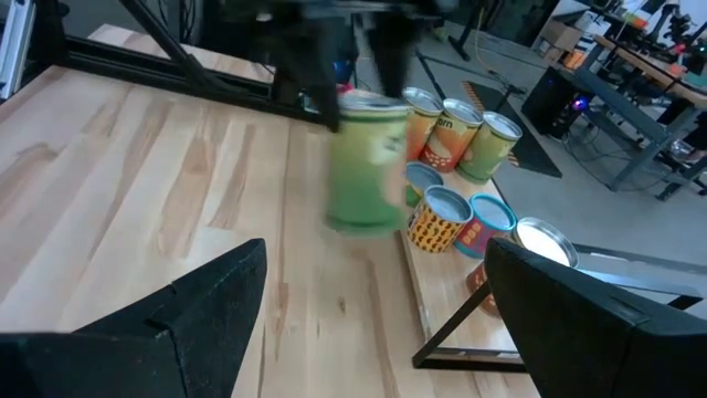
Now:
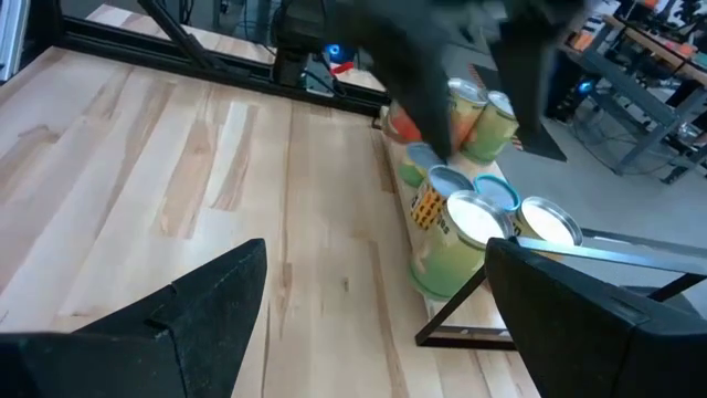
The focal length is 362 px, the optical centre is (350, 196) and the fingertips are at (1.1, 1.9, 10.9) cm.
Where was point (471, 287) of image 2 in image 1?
[471, 306]
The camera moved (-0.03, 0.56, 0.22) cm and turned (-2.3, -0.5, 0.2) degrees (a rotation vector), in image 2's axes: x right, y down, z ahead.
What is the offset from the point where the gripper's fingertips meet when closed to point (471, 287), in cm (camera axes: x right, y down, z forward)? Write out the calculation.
Same point in image 1: (471, 306)
Lens distortion: small
Corrected for the turn = (471, 306) rotated by (2.3, 0.5, -0.2) degrees = (473, 290)
Disparity in y = 290 − 287 = 3 px, too small to triangulate
Depth ≈ 30.6 cm
Right of the camera = (x − centre x) × depth ÷ focal length = (471 − 350) × 30.6 ÷ 362 = 10.2 cm
Down from the camera = (y − centre y) × depth ÷ focal length = (287 − 196) × 30.6 ÷ 362 = 7.7 cm
From the fingertips = (right, down, depth) − fingertips = (10.2, 7.7, 30.6) − (1.1, 1.9, 10.9) = (9.1, 5.8, 19.7) cm
Is that point where the fingertips would close? no
